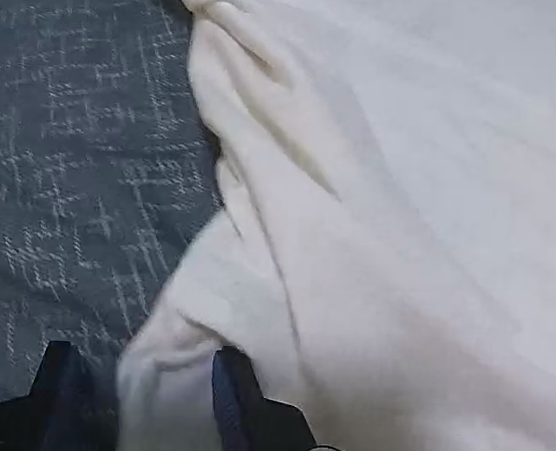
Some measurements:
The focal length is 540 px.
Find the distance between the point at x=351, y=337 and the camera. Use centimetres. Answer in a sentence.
The point at x=351, y=337 has a depth from the camera of 13.0 cm.
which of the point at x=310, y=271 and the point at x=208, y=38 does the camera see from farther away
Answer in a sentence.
Comparing the point at x=208, y=38 and the point at x=310, y=271, the more distant object is the point at x=208, y=38.
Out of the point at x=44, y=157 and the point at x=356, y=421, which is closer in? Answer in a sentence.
When the point at x=44, y=157 and the point at x=356, y=421 are compared by distance to the camera, the closer is the point at x=356, y=421.
